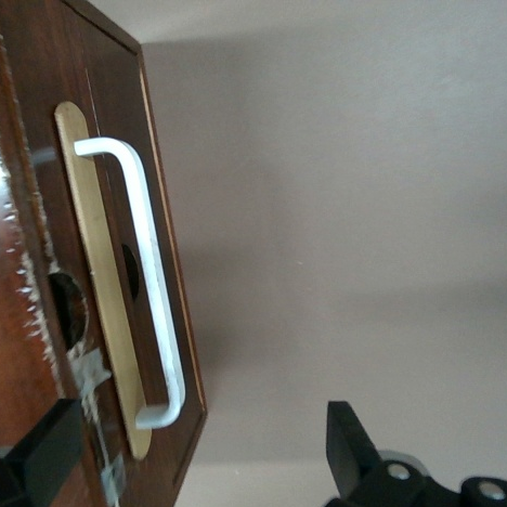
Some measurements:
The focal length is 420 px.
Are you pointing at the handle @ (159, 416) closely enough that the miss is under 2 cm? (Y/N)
N

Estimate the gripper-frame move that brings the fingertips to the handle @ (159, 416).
left 3.1 cm, down 3.3 cm and forward 7.7 cm

